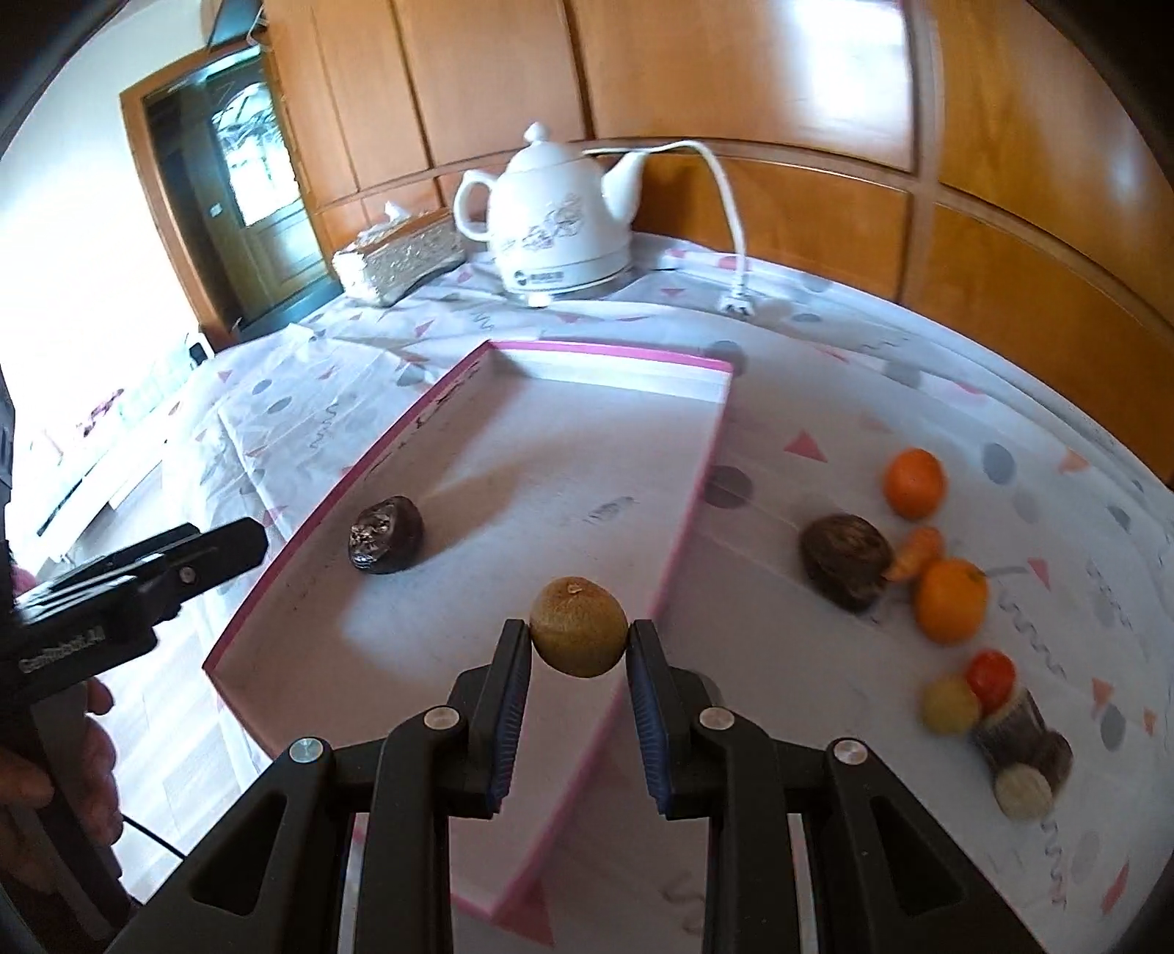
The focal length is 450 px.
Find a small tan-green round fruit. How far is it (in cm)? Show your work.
Location: (577, 621)
Edges: (557, 669), (599, 586)
Apparent size = sqrt((599 - 557)^2 + (669 - 586)^2) = 93 px
Real size ≈ 2.4 cm
Depth = focal length * real size / apparent size = 450 * 2.4 / 93 = 11.6 cm
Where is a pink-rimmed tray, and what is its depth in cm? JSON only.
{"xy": [544, 461], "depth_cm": 26.1}
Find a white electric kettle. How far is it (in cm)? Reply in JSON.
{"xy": [560, 216], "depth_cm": 36.1}
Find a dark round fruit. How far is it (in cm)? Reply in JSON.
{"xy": [389, 531], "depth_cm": 21.0}
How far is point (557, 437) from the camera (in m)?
0.274
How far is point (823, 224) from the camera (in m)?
0.320
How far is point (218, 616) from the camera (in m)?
0.226
